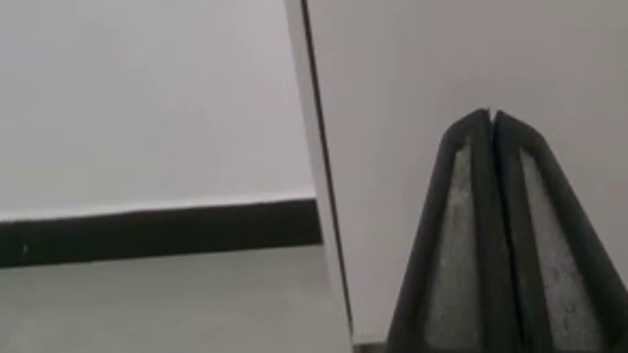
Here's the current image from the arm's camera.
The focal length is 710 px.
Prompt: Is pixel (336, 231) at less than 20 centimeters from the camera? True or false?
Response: False

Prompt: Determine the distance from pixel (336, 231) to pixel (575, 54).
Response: 20.0 centimeters

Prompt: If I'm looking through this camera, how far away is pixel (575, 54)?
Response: 40.9 centimeters

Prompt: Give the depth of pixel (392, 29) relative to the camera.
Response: 39.8 centimeters

